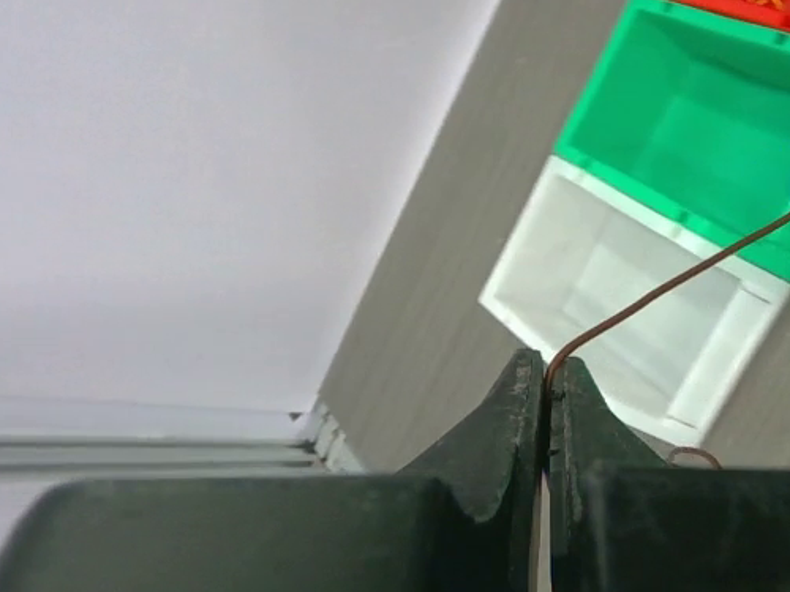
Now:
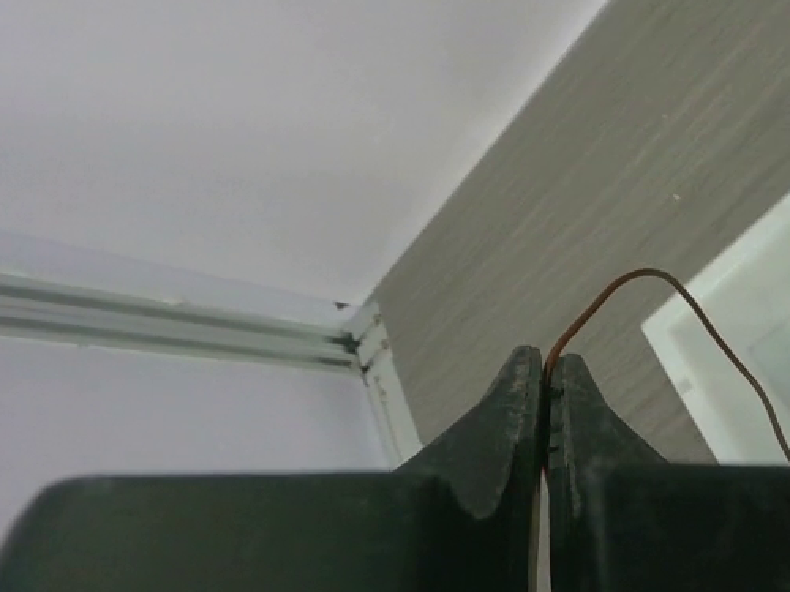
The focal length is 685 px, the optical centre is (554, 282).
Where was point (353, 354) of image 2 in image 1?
[312, 453]
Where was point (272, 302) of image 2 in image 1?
[239, 423]
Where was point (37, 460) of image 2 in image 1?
hidden
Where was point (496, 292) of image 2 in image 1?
[405, 351]
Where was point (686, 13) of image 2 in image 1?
[478, 134]
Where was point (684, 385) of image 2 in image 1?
[508, 320]
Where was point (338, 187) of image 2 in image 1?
[274, 314]
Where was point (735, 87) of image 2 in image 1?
[514, 166]
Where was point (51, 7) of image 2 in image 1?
[64, 223]
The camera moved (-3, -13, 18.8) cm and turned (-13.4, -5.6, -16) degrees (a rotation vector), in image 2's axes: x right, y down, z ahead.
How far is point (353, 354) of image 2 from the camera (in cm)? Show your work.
In image 1: (312, 453)
Lens distortion: small
Corrected for the turn = (312, 453) rotated by (13.4, 5.6, 16) degrees = (374, 229)
Disparity in y = 229 - 354 = -125 px
Pixels from centre = 229 - 282 = -53 px
Depth = (focal length · move down - pixels from centre · move ahead) / disparity = (685 · (-13) - (-53) · 18.8) / (-125) = (-8905 - (-996.4)) / (-125) = -7908.6 / (-125) = 63.3 cm
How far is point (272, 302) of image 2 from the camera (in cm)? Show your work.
In image 1: (239, 423)
Lens distortion: small
Corrected for the turn = (239, 423) rotated by (13.4, 5.6, 16) degrees = (315, 182)
Disparity in y = 182 - 302 = -120 px
Pixels from centre = 182 - 282 = -100 px
Depth = (focal length · move down - pixels from centre · move ahead) / disparity = (685 · (-13) - (-100) · 18.8) / (-120) = (-8905 - (-1880)) / (-120) = -7025 / (-120) = 58.5 cm
